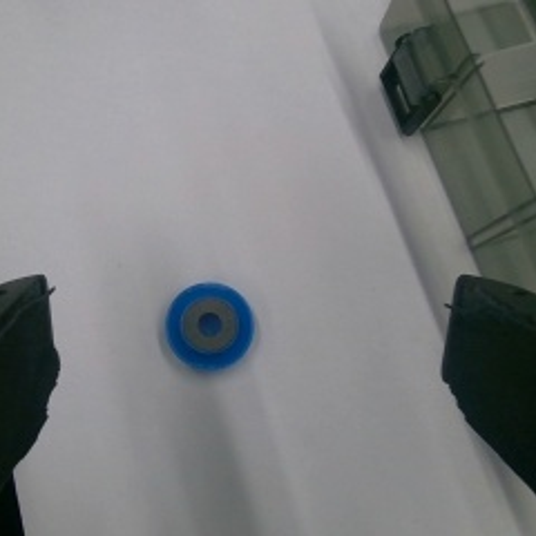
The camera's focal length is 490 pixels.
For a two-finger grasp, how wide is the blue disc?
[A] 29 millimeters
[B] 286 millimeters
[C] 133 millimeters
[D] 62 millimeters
A
